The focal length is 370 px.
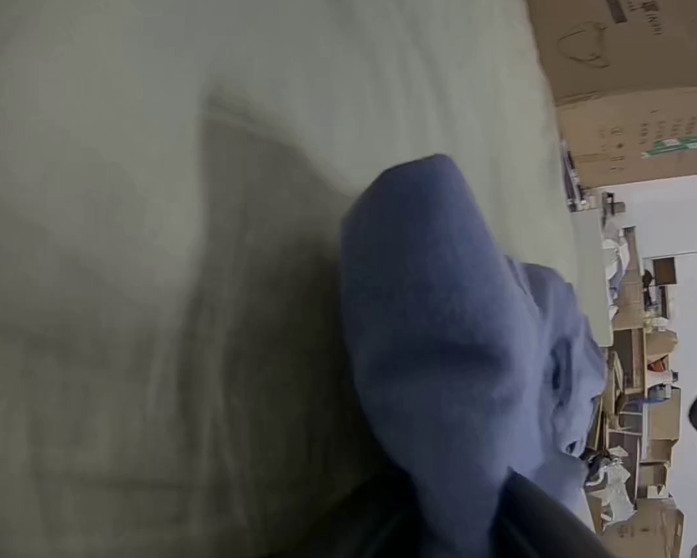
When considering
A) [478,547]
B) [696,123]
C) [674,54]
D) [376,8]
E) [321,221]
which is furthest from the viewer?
[696,123]

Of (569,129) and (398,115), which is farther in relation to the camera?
(569,129)

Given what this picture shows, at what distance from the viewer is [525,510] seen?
6.0 centimetres

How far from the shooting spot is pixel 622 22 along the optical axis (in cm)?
51.8

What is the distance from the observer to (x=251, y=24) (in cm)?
7.5

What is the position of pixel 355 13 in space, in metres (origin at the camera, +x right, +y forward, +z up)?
(-0.004, 0.107, 0.089)

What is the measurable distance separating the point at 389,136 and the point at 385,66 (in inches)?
1.09

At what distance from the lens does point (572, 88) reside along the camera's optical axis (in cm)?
59.2

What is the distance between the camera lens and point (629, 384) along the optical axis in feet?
5.700

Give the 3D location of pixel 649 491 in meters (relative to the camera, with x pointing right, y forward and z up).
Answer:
(2.053, 1.736, -1.599)

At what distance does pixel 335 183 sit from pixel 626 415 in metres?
2.516

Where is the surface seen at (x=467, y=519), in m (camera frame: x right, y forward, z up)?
(0.022, 0.064, -0.050)

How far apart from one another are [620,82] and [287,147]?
2.564 ft

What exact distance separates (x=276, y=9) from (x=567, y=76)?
779mm

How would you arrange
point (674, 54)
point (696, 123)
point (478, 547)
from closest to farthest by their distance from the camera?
point (478, 547) < point (674, 54) < point (696, 123)

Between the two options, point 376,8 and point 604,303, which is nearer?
point 376,8

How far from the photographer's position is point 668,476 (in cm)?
172.1

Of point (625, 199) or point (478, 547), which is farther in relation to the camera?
point (625, 199)

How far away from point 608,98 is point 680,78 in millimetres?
166

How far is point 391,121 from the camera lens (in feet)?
0.408

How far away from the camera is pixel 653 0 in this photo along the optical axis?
0.465 metres

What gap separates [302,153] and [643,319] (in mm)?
1816

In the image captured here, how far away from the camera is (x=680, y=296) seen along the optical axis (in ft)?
6.490
